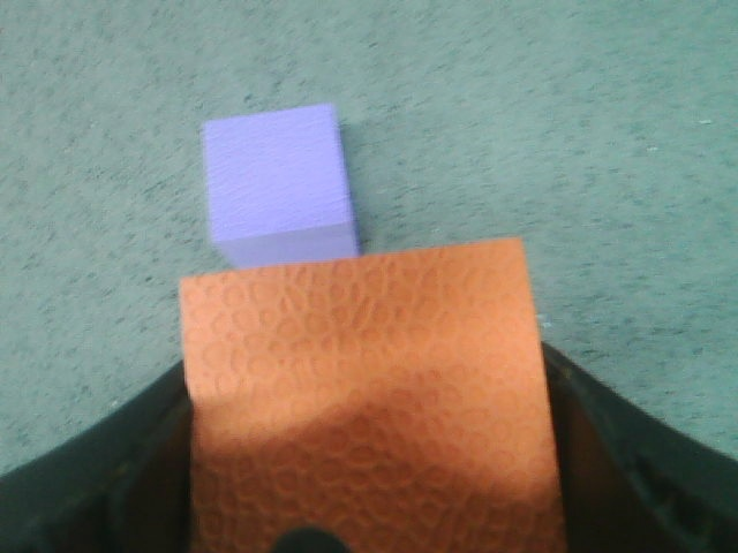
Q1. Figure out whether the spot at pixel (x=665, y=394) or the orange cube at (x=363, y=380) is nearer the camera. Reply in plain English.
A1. Looks like the orange cube at (x=363, y=380).

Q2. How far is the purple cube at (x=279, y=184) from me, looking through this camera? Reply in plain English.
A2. About 24.5 centimeters from the camera.

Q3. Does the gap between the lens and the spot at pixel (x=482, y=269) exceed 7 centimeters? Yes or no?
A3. Yes

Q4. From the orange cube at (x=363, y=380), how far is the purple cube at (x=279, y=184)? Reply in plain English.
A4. My estimate is 16.3 centimeters.

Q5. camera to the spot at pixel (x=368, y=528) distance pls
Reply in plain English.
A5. Around 9.0 centimeters.

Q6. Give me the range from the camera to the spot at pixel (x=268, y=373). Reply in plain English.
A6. Maybe 9.4 centimeters.

